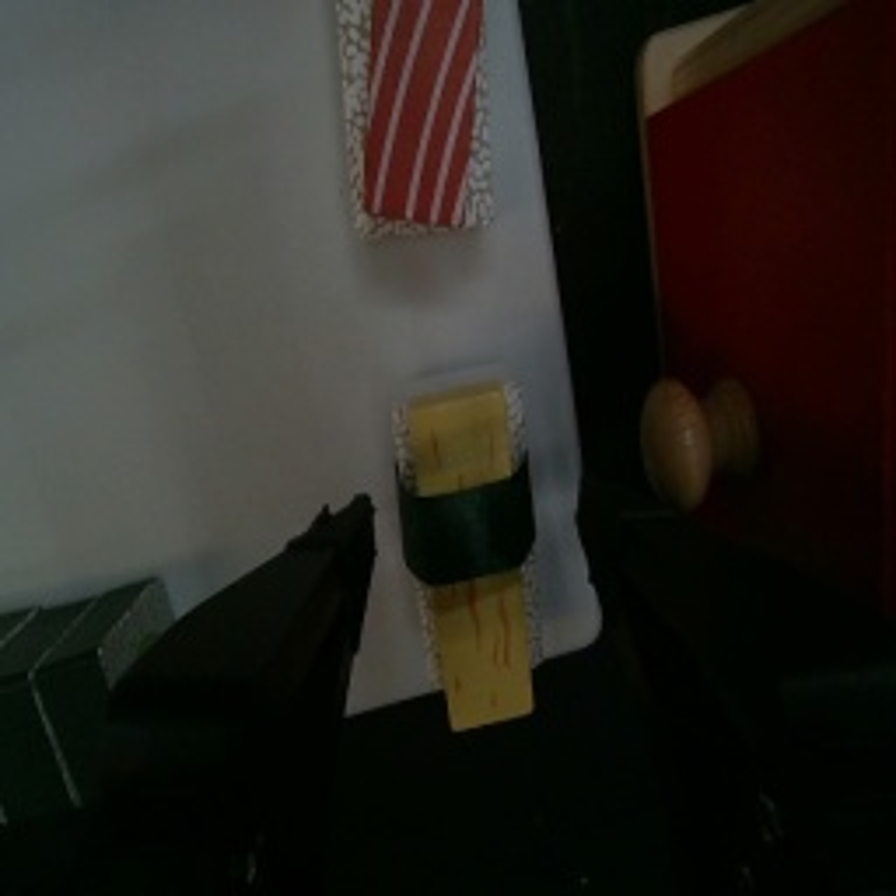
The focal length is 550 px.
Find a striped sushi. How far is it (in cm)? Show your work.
Pixel: (428, 106)
Edge pixels: (348, 119), (481, 113)
Size in pixels = √((481 - 348)² + (119 - 113)²) = 133 px
True size ≈ 3.3 cm
Distance = focal length · true size / size in pixels = 550 · 3.3 / 133 = 13.6 cm
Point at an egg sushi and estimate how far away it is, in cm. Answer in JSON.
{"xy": [470, 551], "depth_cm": 14.7}
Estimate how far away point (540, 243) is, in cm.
16.6
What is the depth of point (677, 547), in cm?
10.1
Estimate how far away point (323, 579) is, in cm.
10.1
